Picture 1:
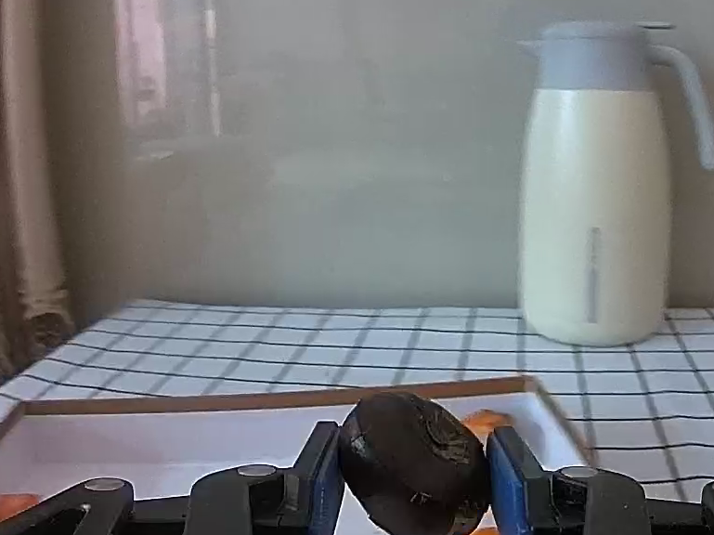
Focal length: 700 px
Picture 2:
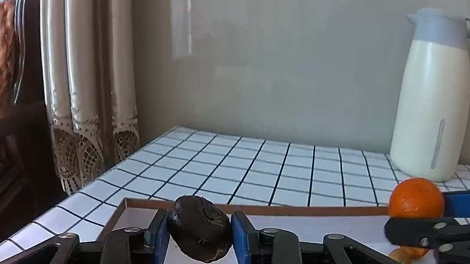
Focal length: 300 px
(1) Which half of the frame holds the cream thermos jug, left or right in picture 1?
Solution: right
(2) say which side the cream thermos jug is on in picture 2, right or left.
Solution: right
